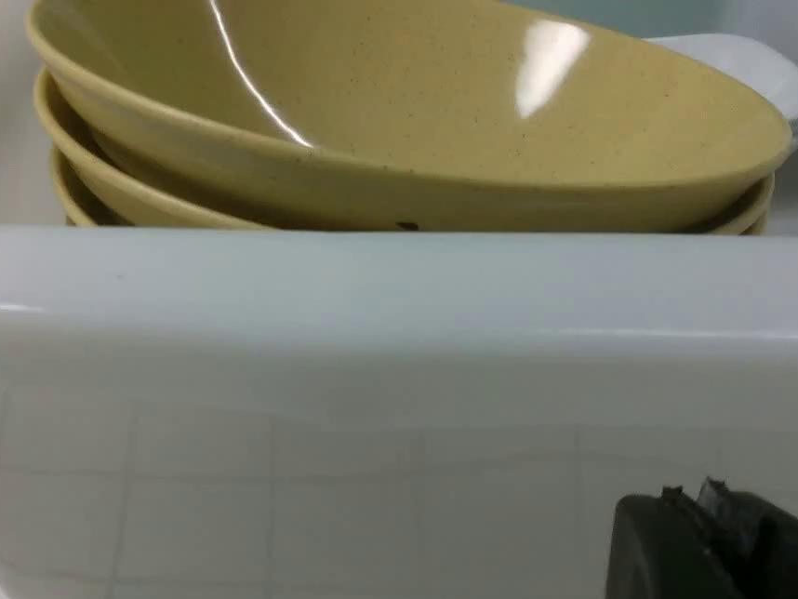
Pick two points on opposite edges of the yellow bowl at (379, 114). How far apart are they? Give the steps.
Physical size: about 19.1 cm
Edge pixels: (79, 113), (783, 116)
Apparent size = sqrt((783 - 79)^2 + (116 - 113)^2) = 704 px
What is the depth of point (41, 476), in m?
0.193
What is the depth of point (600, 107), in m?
0.312
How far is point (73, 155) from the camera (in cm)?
21.1
